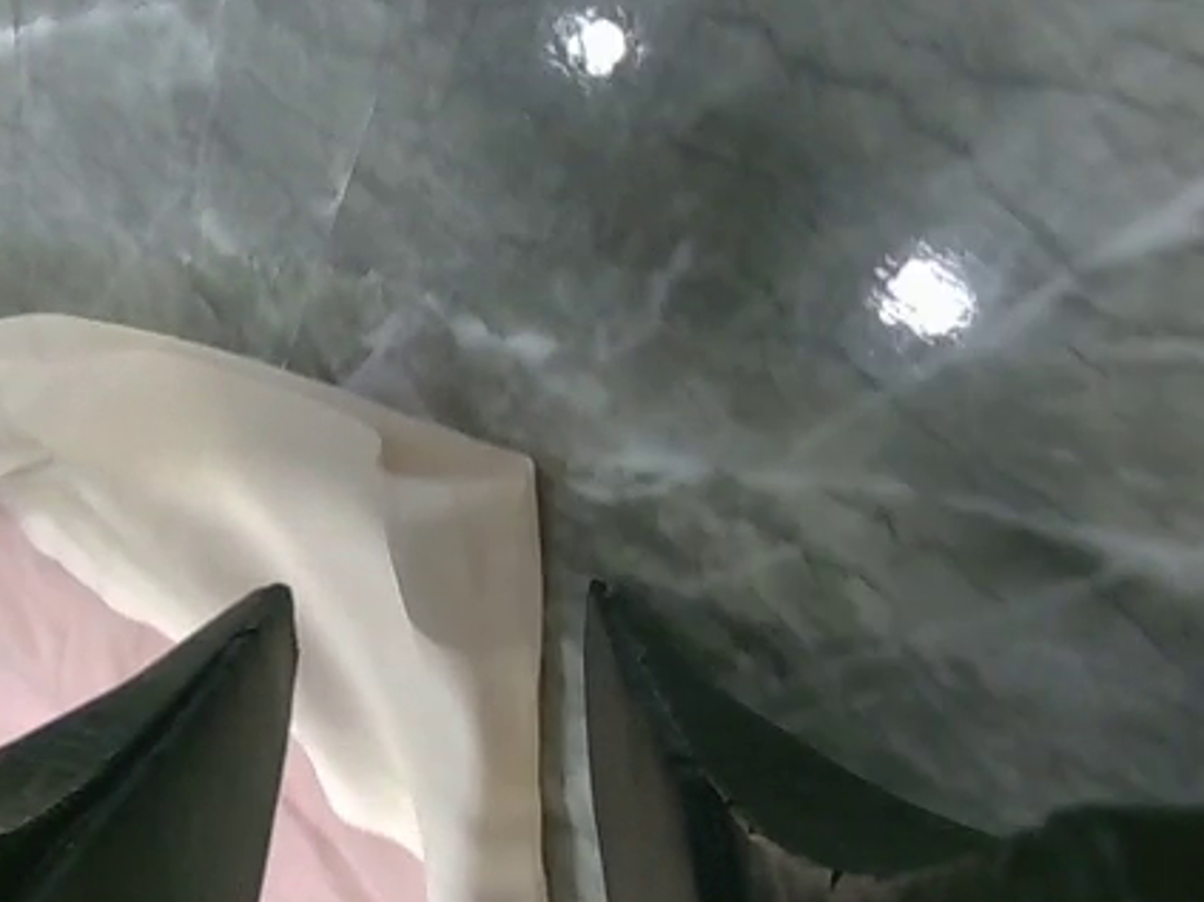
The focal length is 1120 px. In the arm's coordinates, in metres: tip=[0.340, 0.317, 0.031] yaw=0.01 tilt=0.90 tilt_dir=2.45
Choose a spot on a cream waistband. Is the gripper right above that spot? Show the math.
Cream waistband: at (254, 473)
Spot straight below the gripper: (485, 593)
Offset right in the picture ≈ -0.055 m
Offset up in the picture ≈ 0.005 m
Picture right, in the arm's axes = (cos(yaw), sin(yaw)) = (cos(0.01), sin(0.01)) = (1.000, 0.010)
Picture up, in the arm's axes = (-sin(yaw), cos(yaw)) = (-0.010, 1.000)
Move = offset right × picture right + offset up × picture up = -0.055 × (1.000, 0.010) + 0.005 × (-0.010, 1.000) = (-0.055, 0.004) m
New position = tip + move = (0.340, 0.317) + (-0.055, 0.004) = (0.285, 0.321) m
Distance to move = √((-0.055)² + 0.004²) = 0.055 m
Lined up (within 0.02 m)? 0.055 ≥ 0.02, so no
